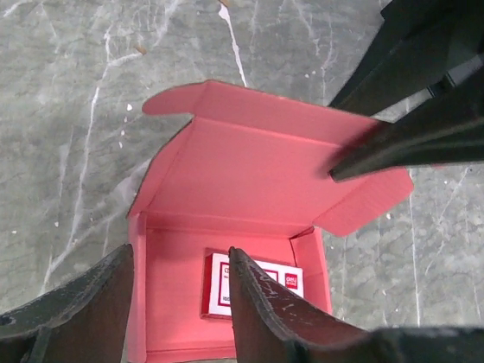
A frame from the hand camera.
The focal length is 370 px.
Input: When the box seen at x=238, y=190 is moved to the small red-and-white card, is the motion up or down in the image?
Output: down
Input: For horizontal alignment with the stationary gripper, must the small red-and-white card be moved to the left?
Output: yes
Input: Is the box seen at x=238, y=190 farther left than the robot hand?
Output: no
